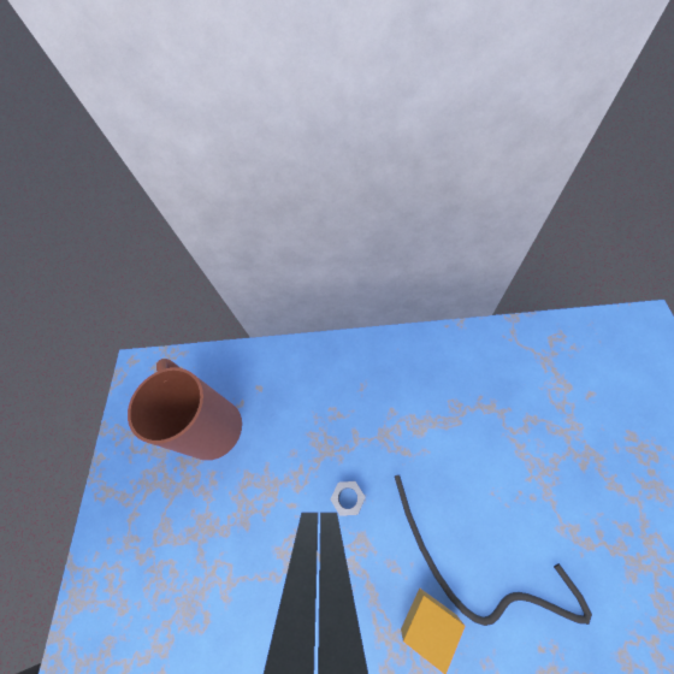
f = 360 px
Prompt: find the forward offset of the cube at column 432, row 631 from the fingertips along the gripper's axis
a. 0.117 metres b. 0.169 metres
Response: b. 0.169 metres

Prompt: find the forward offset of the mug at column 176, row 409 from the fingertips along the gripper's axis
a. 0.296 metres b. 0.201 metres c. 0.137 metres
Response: a. 0.296 metres

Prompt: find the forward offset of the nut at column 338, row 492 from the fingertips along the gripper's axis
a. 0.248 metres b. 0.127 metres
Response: a. 0.248 metres

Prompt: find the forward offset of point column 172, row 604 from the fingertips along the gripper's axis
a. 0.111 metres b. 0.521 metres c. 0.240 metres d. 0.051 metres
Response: c. 0.240 metres

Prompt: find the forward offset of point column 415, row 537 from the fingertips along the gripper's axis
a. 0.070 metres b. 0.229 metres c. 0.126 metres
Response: b. 0.229 metres

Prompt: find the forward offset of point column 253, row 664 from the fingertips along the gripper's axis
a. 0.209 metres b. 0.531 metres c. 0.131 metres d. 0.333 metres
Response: a. 0.209 metres

